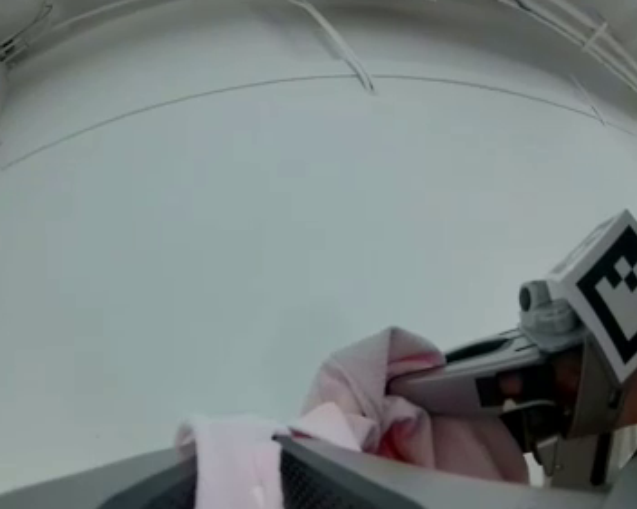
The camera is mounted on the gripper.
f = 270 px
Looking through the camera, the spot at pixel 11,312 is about 50.7 cm away.
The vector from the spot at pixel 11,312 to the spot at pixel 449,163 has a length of 164.9 cm.
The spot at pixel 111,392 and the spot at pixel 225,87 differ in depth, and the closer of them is the spot at pixel 111,392.
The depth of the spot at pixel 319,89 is 108.3 cm.
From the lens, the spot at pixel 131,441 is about 48.6 cm away.
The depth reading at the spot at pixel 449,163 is 106.5 cm.
